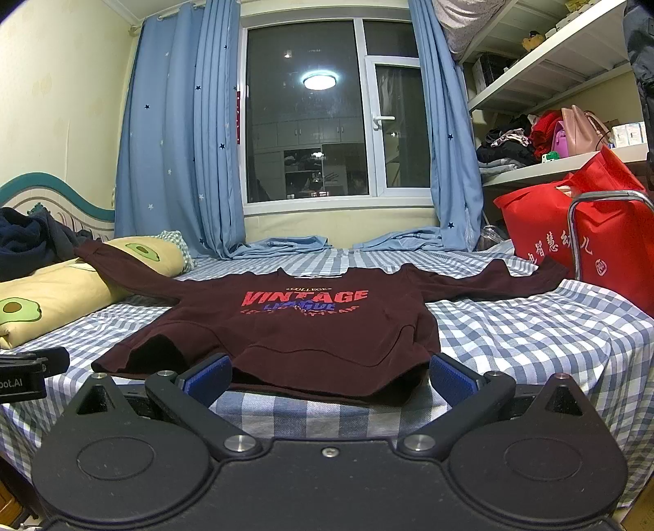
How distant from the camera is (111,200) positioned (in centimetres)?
162.8

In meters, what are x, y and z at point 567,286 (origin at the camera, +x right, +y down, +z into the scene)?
(0.551, 0.011, 0.558)

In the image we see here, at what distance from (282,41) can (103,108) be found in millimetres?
1362

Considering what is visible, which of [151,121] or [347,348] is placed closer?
[347,348]

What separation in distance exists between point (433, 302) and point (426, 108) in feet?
4.73

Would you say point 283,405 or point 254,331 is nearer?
point 283,405

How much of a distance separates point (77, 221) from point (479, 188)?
224.6 centimetres

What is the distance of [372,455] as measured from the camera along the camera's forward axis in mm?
53

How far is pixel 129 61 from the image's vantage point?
1504mm

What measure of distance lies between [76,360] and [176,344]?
0.762 feet

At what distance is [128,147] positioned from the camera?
1621 mm

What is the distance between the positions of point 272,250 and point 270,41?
1.58 metres

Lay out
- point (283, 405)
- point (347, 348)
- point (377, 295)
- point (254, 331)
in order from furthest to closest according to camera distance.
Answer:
point (377, 295), point (254, 331), point (347, 348), point (283, 405)

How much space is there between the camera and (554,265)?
2.107ft

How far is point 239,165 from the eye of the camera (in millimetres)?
1821

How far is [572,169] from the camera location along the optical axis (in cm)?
76.6

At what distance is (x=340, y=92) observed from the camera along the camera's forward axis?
1.77 metres

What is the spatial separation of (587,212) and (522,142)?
2.876 ft

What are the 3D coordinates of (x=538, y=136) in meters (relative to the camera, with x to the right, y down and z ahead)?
(0.922, -0.647, 1.017)

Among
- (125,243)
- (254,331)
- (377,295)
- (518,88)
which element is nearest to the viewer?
(254,331)

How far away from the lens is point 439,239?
60.01 inches

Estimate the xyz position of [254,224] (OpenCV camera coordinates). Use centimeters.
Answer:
(-46.1, -34.9, 179.2)

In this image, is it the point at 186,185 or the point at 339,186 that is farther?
the point at 339,186
